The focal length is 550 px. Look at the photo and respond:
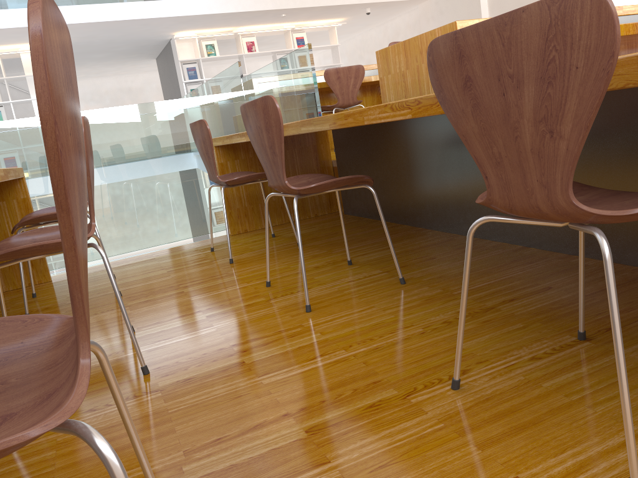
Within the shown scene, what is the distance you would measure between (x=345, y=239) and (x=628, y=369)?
1.26 m

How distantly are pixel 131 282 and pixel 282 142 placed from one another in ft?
4.13

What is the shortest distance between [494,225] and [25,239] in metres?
1.72

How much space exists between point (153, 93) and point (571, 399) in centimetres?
1282

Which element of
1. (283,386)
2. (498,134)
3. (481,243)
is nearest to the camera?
(498,134)

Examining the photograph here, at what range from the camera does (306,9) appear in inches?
330

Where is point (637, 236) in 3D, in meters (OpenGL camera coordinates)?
(0.97, 0.01, -1.69)

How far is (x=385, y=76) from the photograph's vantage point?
10.5 feet

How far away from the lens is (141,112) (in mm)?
7604

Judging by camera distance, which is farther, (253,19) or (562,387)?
(253,19)

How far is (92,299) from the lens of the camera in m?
2.39

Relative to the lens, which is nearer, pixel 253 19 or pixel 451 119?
pixel 451 119

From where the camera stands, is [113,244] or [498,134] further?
[113,244]

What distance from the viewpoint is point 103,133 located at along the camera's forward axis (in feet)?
10.1

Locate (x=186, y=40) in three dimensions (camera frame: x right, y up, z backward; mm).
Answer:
(-2136, 3202, -8916)

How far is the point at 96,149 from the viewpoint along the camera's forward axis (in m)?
3.08

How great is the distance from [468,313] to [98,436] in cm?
126

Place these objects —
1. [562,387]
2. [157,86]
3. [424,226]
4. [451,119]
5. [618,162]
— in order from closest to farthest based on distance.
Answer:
1. [451,119]
2. [562,387]
3. [618,162]
4. [424,226]
5. [157,86]

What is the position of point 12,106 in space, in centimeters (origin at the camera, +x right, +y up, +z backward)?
(-442, 191, -795)

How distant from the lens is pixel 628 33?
2342mm

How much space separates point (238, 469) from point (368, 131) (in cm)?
234

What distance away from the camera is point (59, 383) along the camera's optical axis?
0.52 m

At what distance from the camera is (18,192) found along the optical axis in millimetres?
2806
